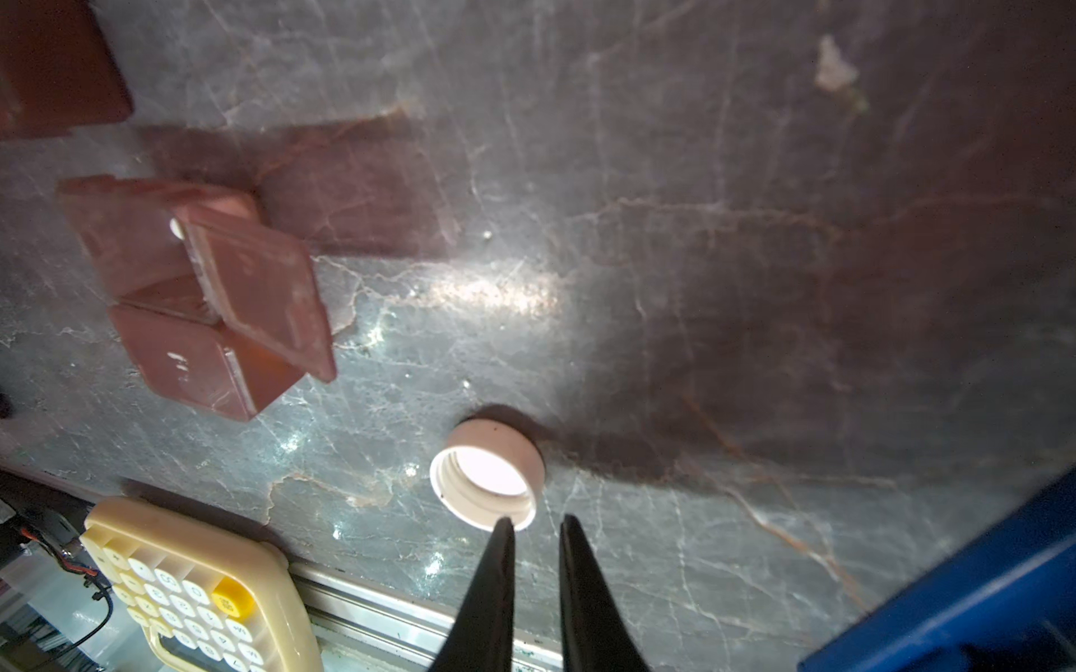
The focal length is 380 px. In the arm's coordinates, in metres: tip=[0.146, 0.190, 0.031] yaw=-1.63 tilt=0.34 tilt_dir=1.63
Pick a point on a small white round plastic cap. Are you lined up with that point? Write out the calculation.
Small white round plastic cap: at (487, 472)
Where the gripper would land: (546, 488)
Error right in the picture ≈ -0.018 m
Error up in the picture ≈ 0.000 m
Picture right, in the arm's axes = (cos(yaw), sin(yaw)) = (cos(-1.63), sin(-1.63)) = (-0.059, -0.998)
Picture up, in the arm's axes = (-sin(yaw), cos(yaw)) = (0.998, -0.059)
Move = error right × picture right + error up × picture up = -0.018 × (-0.059, -0.998) + 0.000 × (0.998, -0.059) = (0.001, 0.018) m
New position = tip + move = (0.146, 0.190) + (0.001, 0.018) = (0.147, 0.208) m
Distance to move = √(0.001² + 0.018²) = 0.018 m
Lined up (within 0.02 m)? 0.018 < 0.02, so yes
